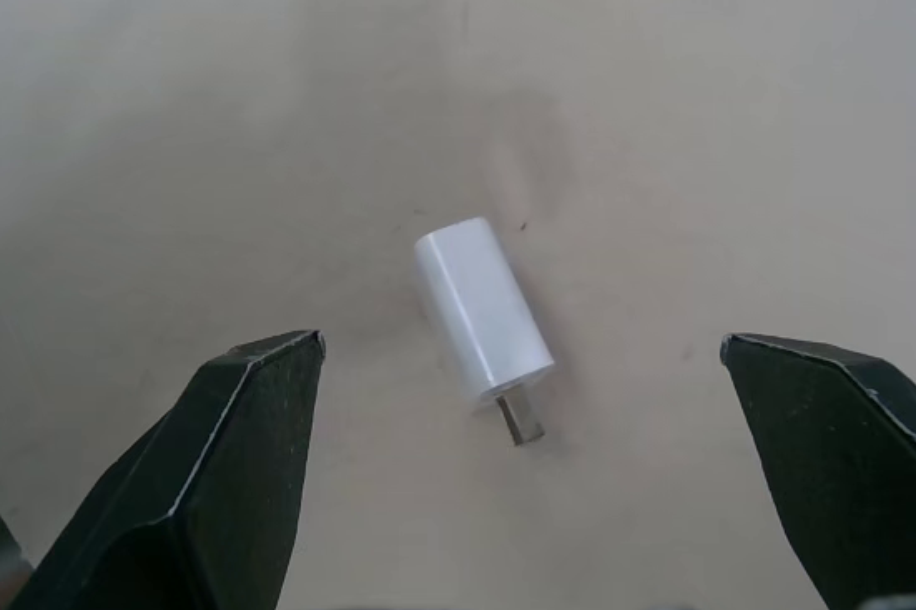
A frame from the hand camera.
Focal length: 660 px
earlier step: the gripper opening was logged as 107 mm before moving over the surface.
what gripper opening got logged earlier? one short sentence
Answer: the gripper opening was logged as 107 mm.
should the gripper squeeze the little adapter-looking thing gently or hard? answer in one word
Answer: gently
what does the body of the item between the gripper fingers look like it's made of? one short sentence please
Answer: it looks like it's made of smooth, shiny plastic.
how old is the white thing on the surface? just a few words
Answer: can't tell from a photo
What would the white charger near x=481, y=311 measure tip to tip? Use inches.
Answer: 2.5
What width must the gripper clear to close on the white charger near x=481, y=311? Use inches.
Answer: 0.9
